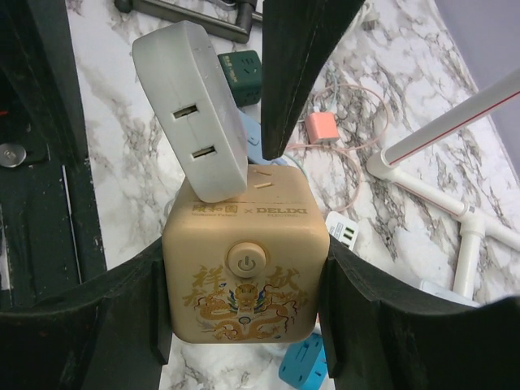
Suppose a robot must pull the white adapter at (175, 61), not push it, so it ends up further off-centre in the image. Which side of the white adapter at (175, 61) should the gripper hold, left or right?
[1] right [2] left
2
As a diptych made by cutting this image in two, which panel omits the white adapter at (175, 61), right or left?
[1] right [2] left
1
